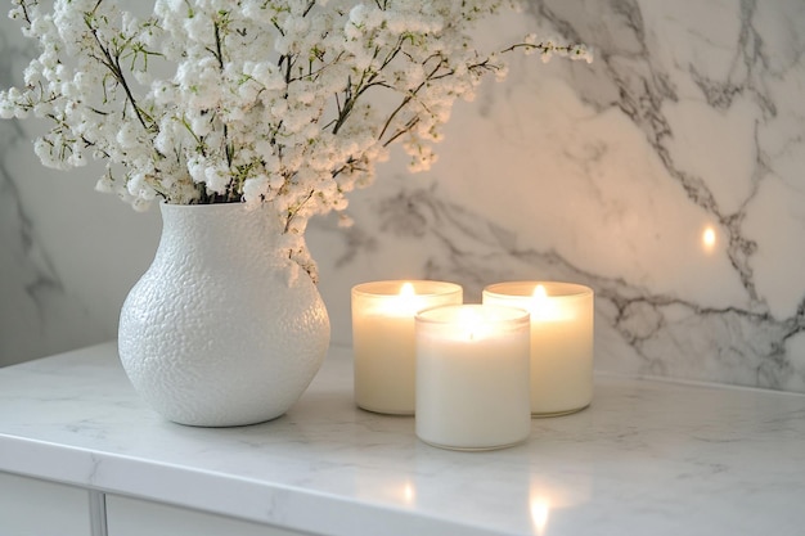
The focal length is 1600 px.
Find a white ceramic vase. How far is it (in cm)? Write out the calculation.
Pixel: (221, 319)
Opposite edges: (219, 206), (224, 424)
Size in pixels = sqrt((224 - 219)^2 + (424 - 206)^2) = 218 px
Real size: about 15.6 cm
Depth = focal length * real size / size in pixels = 1600 * 15.6 / 218 = 114.5 cm
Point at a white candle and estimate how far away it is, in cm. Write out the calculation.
Pixel: (472, 377)
Opposite edges: (472, 305), (473, 449)
Size in pixels = sqrt((473 - 472)^2 + (449 - 305)^2) = 144 px
Real size: about 9.8 cm
Depth = focal length * real size / size in pixels = 1600 * 9.8 / 144 = 108.9 cm
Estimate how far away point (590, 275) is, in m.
1.290
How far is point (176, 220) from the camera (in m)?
1.141
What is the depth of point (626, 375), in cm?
129.0
